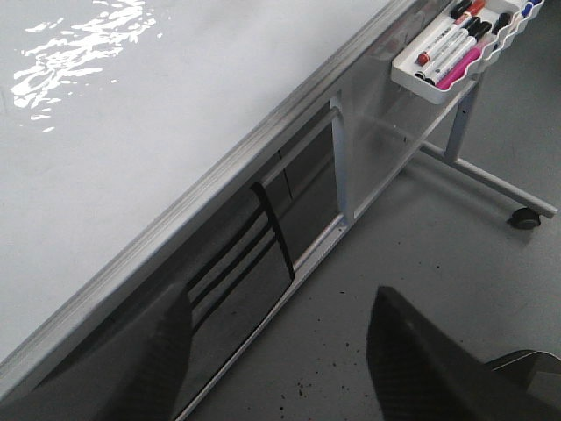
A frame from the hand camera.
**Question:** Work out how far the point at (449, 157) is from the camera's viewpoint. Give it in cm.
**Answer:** 118.5 cm

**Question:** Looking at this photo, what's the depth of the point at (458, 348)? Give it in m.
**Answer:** 0.084 m

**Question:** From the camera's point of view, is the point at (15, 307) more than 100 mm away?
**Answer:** yes

